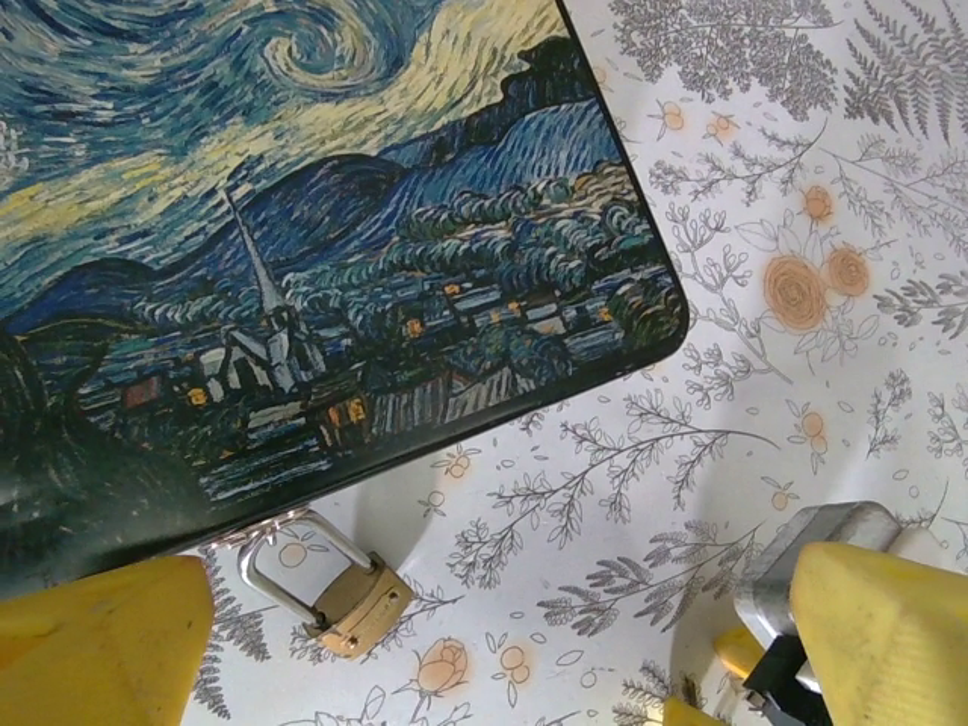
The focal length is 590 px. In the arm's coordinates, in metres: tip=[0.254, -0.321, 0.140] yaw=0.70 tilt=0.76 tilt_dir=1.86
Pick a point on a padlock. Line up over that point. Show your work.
Padlock: pixel (359, 607)
Spot straight below the gripper: (375, 539)
Error right in the picture ≈ -0.008 m
Error up in the picture ≈ -0.018 m
Picture right, in the arm's axes = (cos(yaw), sin(yaw)) = (cos(0.70), sin(0.70)) = (0.765, 0.644)
Picture up, in the arm's axes = (-sin(yaw), cos(yaw)) = (-0.644, 0.765)
Move = error right · picture right + error up · picture up = -0.008 · (0.765, 0.644) + (-0.018) · (-0.644, 0.765) = (0.005, -0.019) m
Target = tip + move = (0.254, -0.321) + (0.005, -0.019) = (0.259, -0.340) m
Distance to move = √(0.005² + (-0.019)²) = 0.01965 m
Lined up to begin with (within 0.02 m)? 0.01965 < 0.02, so yes
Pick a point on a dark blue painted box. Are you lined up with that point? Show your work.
Dark blue painted box: pixel (303, 227)
Spot straight below the gripper: (375, 539)
Error right in the picture ≈ -0.033 m
Error up in the picture ≈ 0.073 m
Picture right, in the arm's axes = (cos(yaw), sin(yaw)) = (cos(0.70), sin(0.70)) = (0.765, 0.644)
Picture up, in the arm's axes = (-sin(yaw), cos(yaw)) = (-0.644, 0.765)
Move = error right · picture right + error up · picture up = -0.033 · (0.765, 0.644) + 0.073 · (-0.644, 0.765) = (-0.072, 0.035) m
Target = tip + move = (0.254, -0.321) + (-0.072, 0.035) = (0.182, -0.286) m
Distance to move = √((-0.072)² + 0.035²) = 0.080 m
Lined up (within 0.02 m)? 0.080 ≥ 0.02, so no
